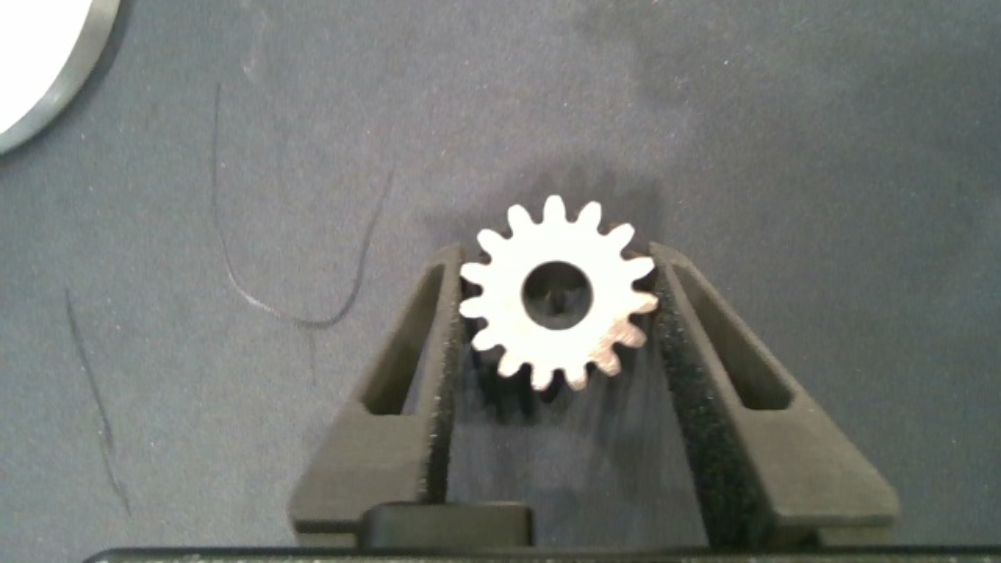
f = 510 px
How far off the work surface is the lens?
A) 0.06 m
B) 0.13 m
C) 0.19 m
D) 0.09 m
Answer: B
